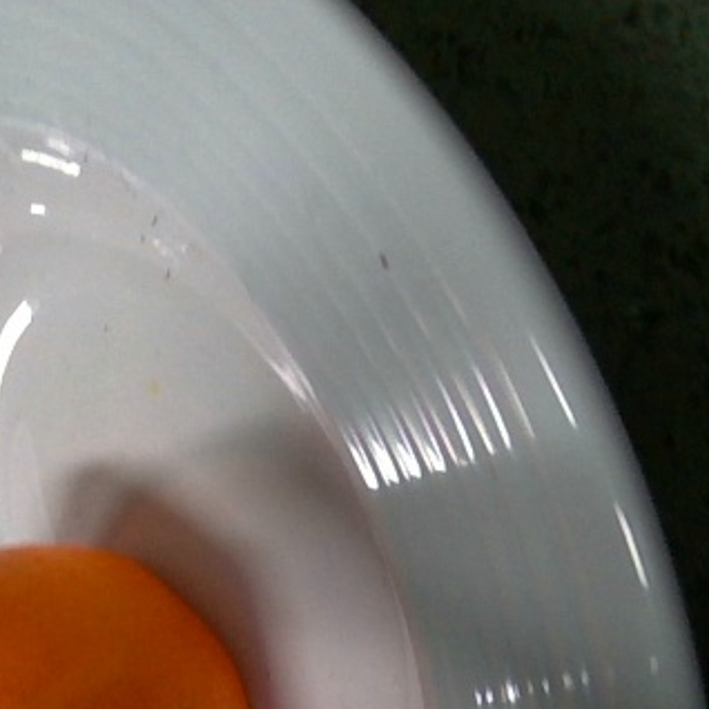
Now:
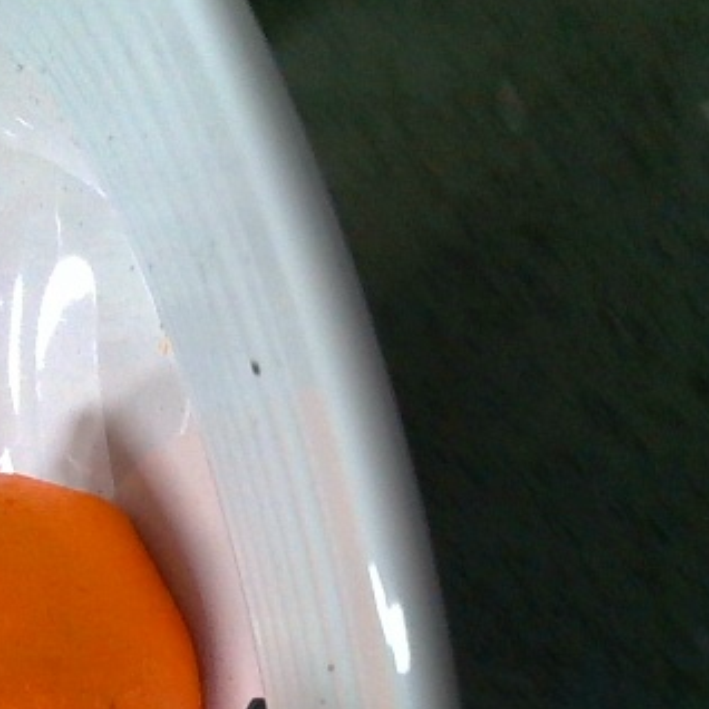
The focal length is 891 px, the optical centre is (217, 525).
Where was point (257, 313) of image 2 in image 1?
moved
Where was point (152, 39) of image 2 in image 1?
moved
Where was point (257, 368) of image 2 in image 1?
moved
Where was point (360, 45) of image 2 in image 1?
out of view
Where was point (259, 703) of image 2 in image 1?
moved
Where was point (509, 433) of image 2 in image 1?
moved
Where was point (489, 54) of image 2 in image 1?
out of view
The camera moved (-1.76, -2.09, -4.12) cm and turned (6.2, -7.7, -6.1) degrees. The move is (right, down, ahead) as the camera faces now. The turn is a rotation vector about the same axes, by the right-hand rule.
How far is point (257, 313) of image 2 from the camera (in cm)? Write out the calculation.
Match in image 1: it moved, so can't triangulate
Estimated depth ≈ 6.2 cm
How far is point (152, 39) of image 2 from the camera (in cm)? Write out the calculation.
Match in image 1: it moved, so can't triangulate
Estimated depth ≈ 6.2 cm
